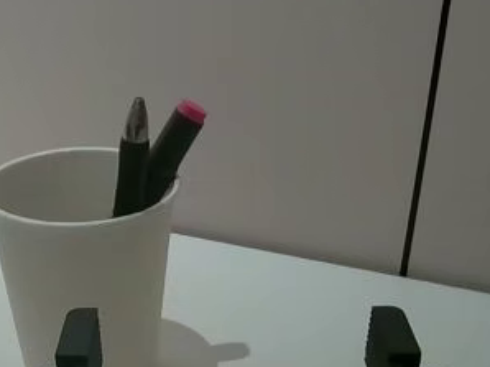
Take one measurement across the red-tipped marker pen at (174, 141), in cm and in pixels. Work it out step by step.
Physical size ≈ 4.8 cm
Opposite edges: (145, 198), (194, 103)
Apparent size = sqrt((194 - 145)^2 + (198 - 103)^2) = 107 px
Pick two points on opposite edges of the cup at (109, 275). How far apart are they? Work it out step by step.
Physical size ≈ 7.1 cm
Opposite edges: (11, 302), (166, 261)
Apparent size = sqrt((166 - 11)^2 + (302 - 261)^2) = 160 px
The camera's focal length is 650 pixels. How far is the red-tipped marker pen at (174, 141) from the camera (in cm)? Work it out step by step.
Distance = focal length * physical size / apparent size = 650 * 4.8 / 107 = 29.2 cm
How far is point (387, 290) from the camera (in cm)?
42.2
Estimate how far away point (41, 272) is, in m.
0.263
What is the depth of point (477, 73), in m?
0.376
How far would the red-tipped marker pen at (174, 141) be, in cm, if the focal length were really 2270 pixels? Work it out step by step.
Distance = focal length * physical size / apparent size = 2270 * 4.8 / 107 = 101.8 cm
